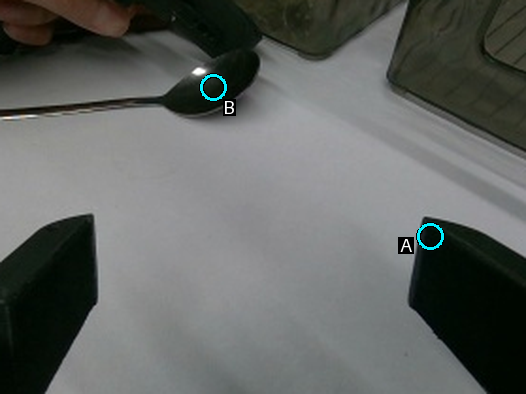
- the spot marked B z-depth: 19 cm
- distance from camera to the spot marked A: 10 cm
